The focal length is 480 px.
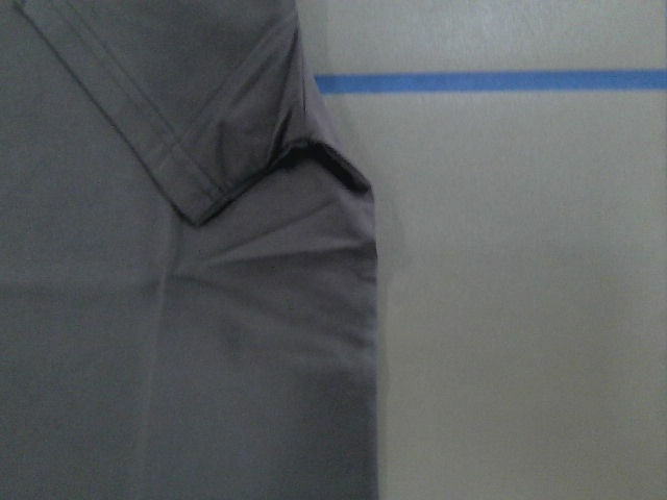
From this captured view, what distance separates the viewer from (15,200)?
256mm

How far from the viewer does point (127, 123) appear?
0.819 ft

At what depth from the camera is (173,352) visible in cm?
24.1

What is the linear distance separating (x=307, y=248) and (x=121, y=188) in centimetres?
10.2

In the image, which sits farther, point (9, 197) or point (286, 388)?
point (9, 197)

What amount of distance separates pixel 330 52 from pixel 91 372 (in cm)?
20.2

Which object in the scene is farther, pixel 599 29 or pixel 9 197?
pixel 9 197

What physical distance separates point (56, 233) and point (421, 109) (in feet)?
0.649

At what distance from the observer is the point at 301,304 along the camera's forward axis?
23.6 centimetres

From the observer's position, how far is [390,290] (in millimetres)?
232

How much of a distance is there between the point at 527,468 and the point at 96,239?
0.238 metres

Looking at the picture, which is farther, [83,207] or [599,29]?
[83,207]

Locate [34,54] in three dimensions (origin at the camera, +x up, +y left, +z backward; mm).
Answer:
(105, 163, -261)

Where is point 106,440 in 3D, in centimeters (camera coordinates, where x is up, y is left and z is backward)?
(-9.6, 11.4, -24.0)

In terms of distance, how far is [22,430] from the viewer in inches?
9.73

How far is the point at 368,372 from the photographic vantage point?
231mm

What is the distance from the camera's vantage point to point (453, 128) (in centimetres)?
23.3

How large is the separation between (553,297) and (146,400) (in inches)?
7.96

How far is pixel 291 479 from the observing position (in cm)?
23.1

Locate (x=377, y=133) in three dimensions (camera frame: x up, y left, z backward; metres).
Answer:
(0.057, -0.021, -0.238)
